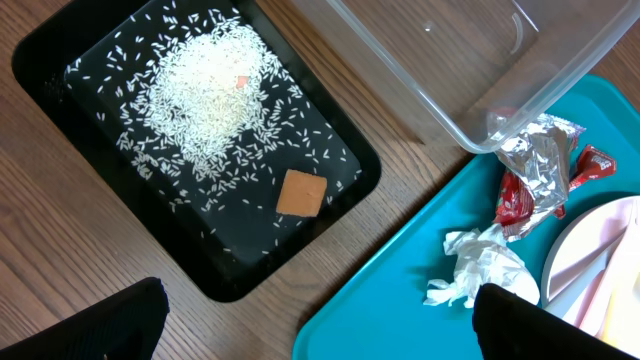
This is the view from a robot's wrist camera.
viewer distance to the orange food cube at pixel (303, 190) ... 28.5 cm
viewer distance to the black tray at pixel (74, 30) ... 27.0 cm
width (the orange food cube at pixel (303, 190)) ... 3.6 cm
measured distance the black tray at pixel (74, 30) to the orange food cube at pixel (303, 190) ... 23.4 cm
